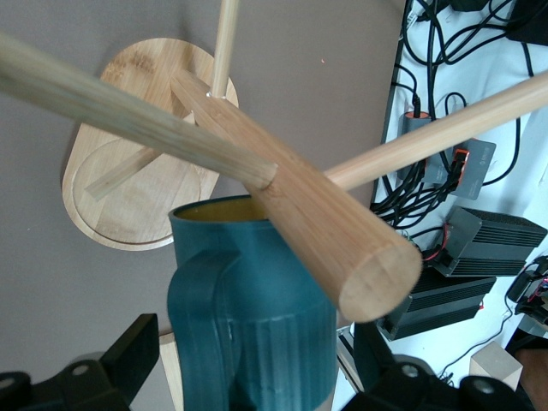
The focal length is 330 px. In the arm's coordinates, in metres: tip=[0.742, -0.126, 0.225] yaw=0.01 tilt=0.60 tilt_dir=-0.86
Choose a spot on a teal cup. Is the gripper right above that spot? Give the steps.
Teal cup: pixel (252, 318)
Going straight down, the gripper lands at: (255, 334)
Offset right in the image ≈ -0.008 m
Offset up in the image ≈ 0.034 m
Image right, in the arm's axes = (cos(yaw), sin(yaw)) = (cos(0.01), sin(0.01)) = (1.000, 0.010)
Image up, in the arm's axes = (-sin(yaw), cos(yaw)) = (-0.010, 1.000)
Move = offset right · image right + offset up · image up = -0.008 · (1.000, 0.010) + 0.034 · (-0.010, 1.000) = (-0.008, 0.034) m
Target = tip + move = (0.742, -0.126) + (-0.008, 0.034) = (0.734, -0.092) m
Distance to move = √((-0.008)² + 0.034²) = 0.035 m
Lined up (within 0.02 m)? 0.035 ≥ 0.02, so no
